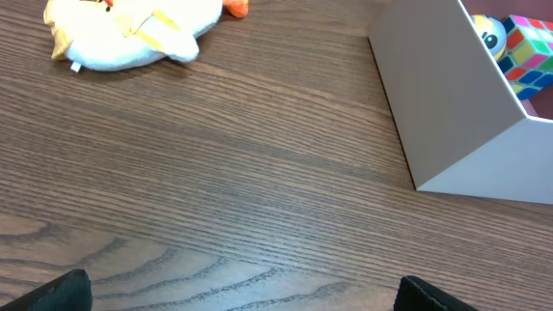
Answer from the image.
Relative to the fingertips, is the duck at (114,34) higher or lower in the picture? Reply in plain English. In the picture, the duck at (114,34) appears higher than the fingertips.
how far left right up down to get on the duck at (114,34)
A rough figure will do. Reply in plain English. It needs 90 mm left and 65 mm up.
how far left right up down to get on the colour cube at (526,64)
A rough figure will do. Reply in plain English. It needs 273 mm right and 36 mm up.
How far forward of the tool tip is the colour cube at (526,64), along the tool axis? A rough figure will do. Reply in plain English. 248 mm from the fingertips.
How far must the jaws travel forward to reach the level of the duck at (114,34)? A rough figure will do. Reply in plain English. About 163 mm.
